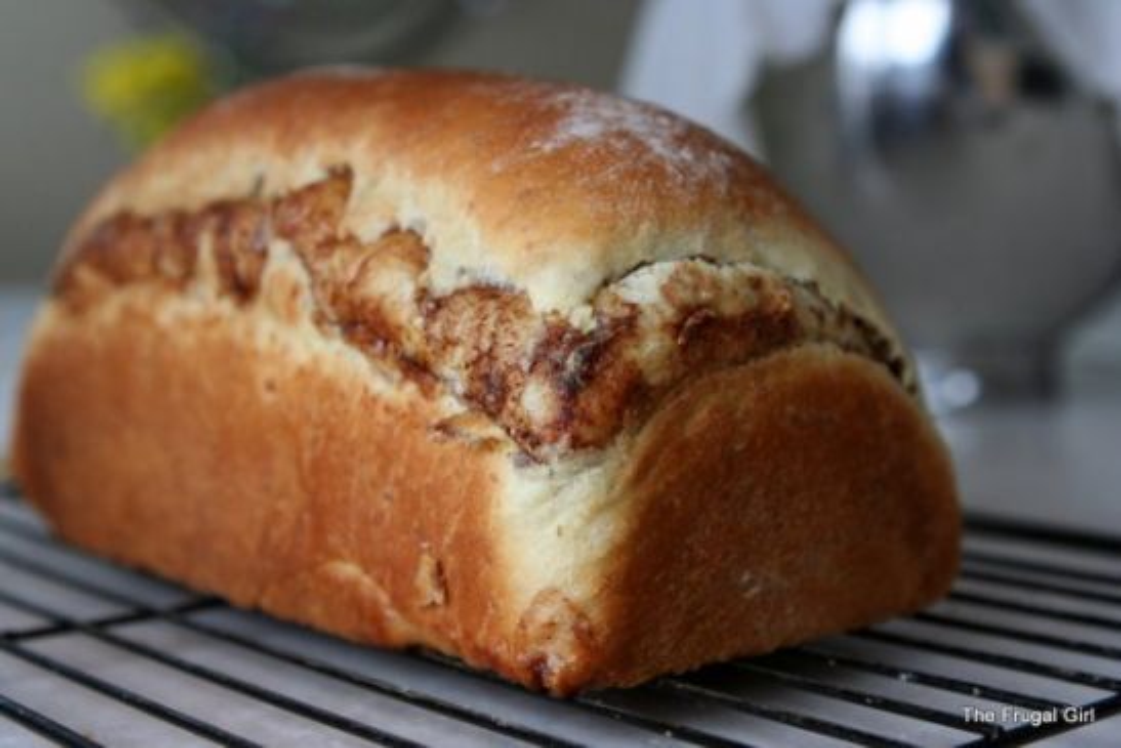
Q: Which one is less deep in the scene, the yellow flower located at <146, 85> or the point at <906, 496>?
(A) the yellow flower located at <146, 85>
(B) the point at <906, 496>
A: (B)
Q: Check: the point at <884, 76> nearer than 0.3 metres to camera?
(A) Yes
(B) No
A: (B)
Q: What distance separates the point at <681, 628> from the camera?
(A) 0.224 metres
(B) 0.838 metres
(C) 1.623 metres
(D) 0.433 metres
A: (D)
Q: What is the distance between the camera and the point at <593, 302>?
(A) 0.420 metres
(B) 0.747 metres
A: (A)
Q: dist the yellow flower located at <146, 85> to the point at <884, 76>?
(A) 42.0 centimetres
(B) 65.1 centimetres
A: (A)
